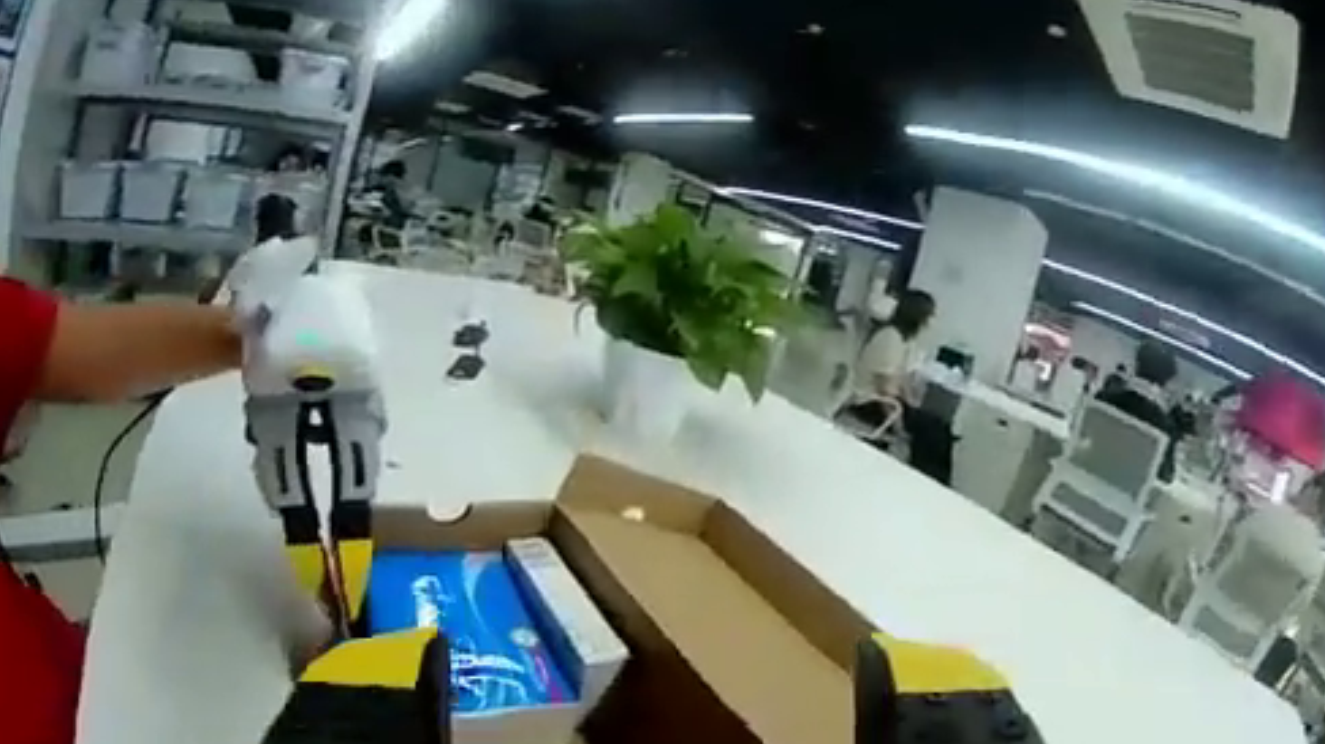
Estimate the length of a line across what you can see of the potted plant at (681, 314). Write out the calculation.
True size ~ 26.1 cm
Opposite edges: (607, 335), (788, 284)
Size in the image = sqrt((788 - 607)**2 + (335 - 284)**2) = 188 px
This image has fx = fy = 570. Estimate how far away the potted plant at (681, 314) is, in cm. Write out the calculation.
Depth = focal length * true size / size in the image = 570 * 26.1 / 188 = 79.1 cm
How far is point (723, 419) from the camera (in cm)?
104.5
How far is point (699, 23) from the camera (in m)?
3.14
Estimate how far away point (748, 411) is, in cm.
114.3
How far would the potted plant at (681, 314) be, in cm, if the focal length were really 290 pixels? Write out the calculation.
Depth = focal length * true size / size in the image = 290 * 26.1 / 188 = 40.3 cm
